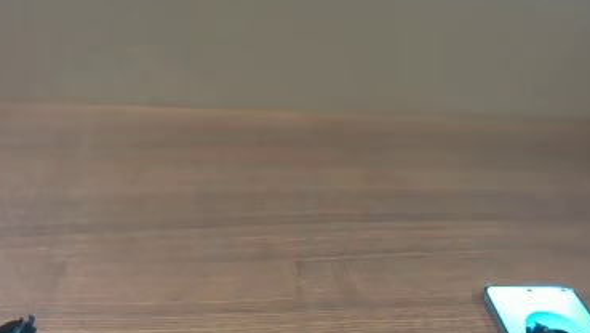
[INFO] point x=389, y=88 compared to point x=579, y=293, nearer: point x=579, y=293
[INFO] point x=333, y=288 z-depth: 0.367 meters
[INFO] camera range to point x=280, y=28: 0.583 meters
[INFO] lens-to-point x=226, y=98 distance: 0.614 meters
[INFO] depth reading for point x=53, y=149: 0.499 meters
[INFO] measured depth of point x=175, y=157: 0.509 meters
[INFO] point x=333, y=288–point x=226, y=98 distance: 0.318 meters
